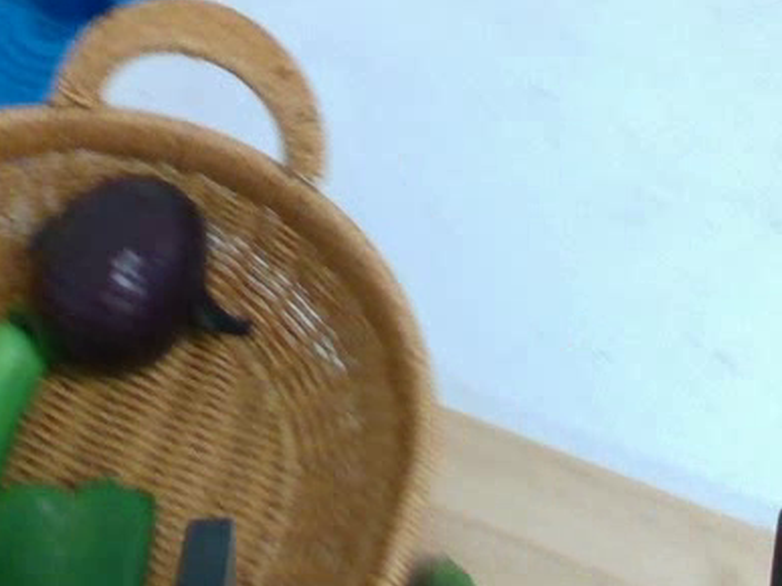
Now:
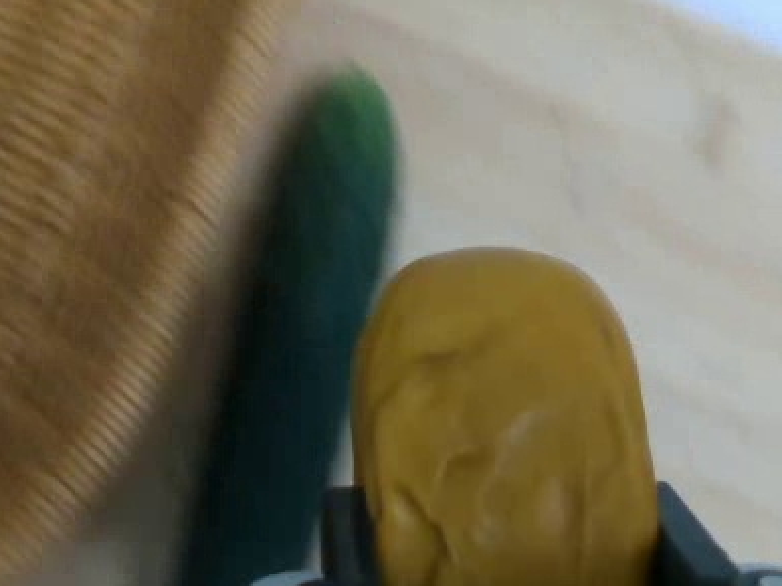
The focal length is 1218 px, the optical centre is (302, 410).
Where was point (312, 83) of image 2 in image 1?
[410, 565]
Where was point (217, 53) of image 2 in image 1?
[357, 577]
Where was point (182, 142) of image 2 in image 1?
out of view
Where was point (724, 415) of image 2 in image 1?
out of view
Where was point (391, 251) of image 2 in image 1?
out of view
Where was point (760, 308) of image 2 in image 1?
out of view
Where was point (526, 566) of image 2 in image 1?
out of view
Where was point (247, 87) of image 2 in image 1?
out of view
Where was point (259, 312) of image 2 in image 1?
out of view
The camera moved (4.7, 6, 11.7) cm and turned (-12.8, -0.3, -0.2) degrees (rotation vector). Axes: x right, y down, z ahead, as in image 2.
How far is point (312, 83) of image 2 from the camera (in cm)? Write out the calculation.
Match in image 1: (410, 565)
Lens distortion: small
Corrected for the turn = (410, 565) rotated by (12.8, 0.3, 0.2) degrees = (416, 292)
Disparity in y = 292 − 83 = 209 px
Pixels from centre = 292 − 410 = -118 px
Depth = (focal length × move down − pixels from centre × move ahead) ÷ disparity = (1218 × 6 − (-118) × 11.7) ÷ 209 = (7308 − (-1380.6)) ÷ 209 = 8688.6 ÷ 209 = 41.6 cm
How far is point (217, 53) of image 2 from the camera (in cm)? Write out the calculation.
Match in image 1: (357, 577)
Lens distortion: small
Corrected for the turn = (357, 577) rotated by (12.8, 0.3, 0.2) degrees = (363, 304)
Disparity in y = 304 − 53 = 251 px
Pixels from centre = 304 − 410 = -106 px
Depth = (focal length × move down − pixels from centre × move ahead) ÷ disparity = (1218 × 6 − (-106) × 11.7) ÷ 251 = (7308 − (-1240.2)) ÷ 251 = 8548.2 ÷ 251 = 34.1 cm
